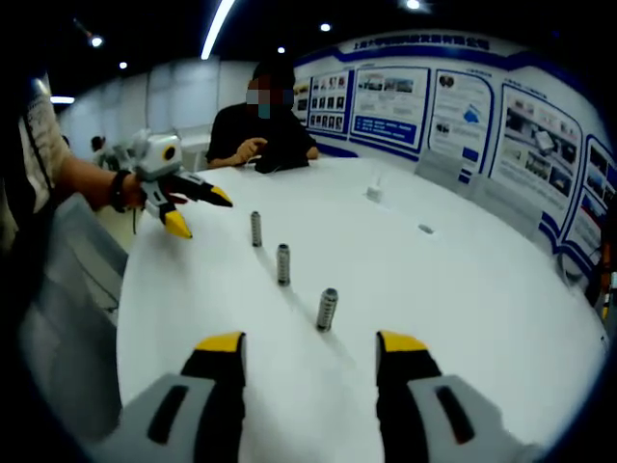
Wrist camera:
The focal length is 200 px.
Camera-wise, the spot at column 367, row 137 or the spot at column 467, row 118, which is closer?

The spot at column 467, row 118 is nearer.

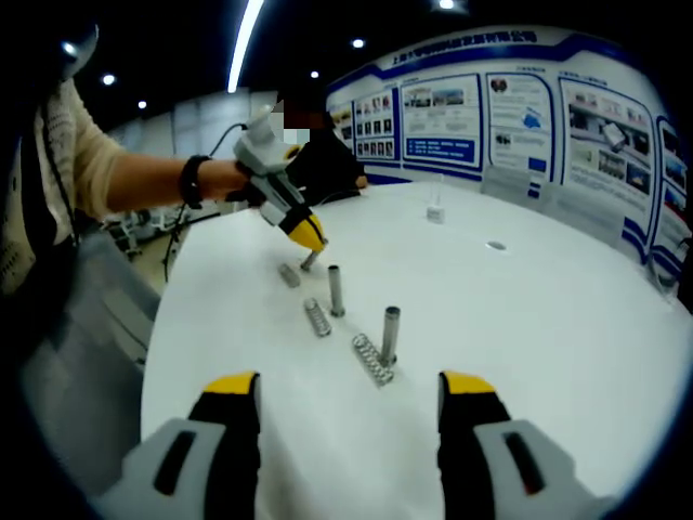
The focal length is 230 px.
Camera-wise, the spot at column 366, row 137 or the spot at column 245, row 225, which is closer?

The spot at column 245, row 225 is nearer.

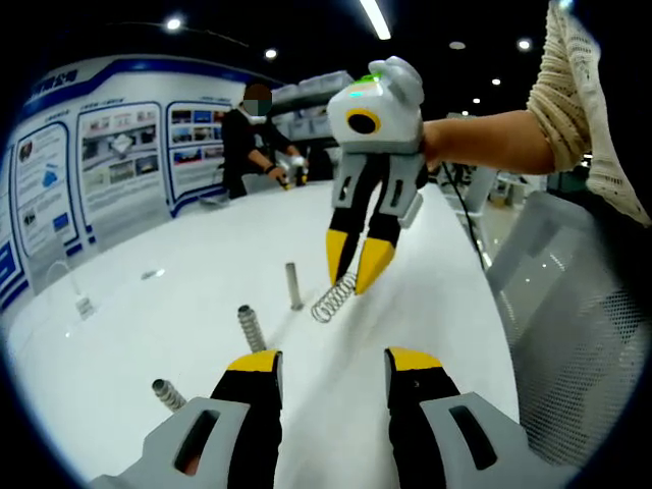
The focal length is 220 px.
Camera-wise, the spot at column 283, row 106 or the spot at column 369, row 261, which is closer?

The spot at column 369, row 261 is nearer.

